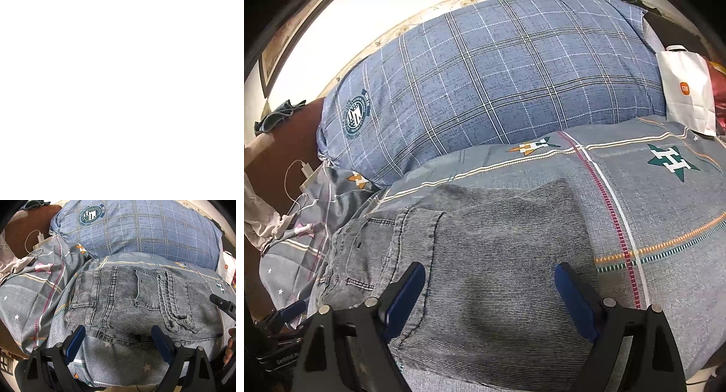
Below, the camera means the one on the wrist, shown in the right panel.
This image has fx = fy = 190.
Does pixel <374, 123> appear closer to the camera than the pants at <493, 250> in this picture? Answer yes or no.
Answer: No
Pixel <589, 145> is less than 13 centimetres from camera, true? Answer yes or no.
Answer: No
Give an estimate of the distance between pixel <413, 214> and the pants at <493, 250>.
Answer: Around 12.1 centimetres, point to point.
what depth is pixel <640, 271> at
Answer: I'd say 12.3 centimetres.
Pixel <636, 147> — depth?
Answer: The camera is 23.3 centimetres from pixel <636, 147>.
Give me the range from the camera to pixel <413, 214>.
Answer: I'd say 22.8 centimetres.
